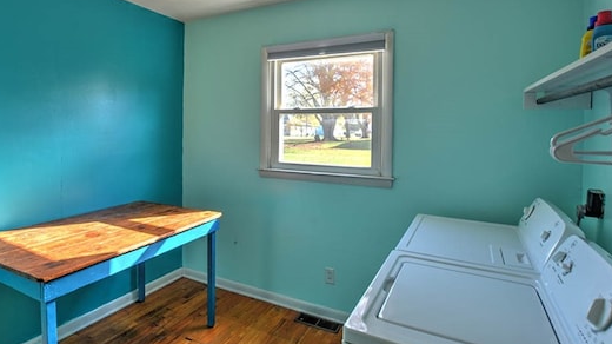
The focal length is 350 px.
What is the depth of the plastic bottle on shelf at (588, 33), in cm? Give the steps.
Endpoints: (591, 16), (583, 56)
Physical size ≈ 15.8 cm
Size in pixels = √((591 - 583)² + (56 - 16)²) = 41 px
Distance = focal length × physical size / size in pixels = 350 × 15.8 / 41 = 134.9 cm
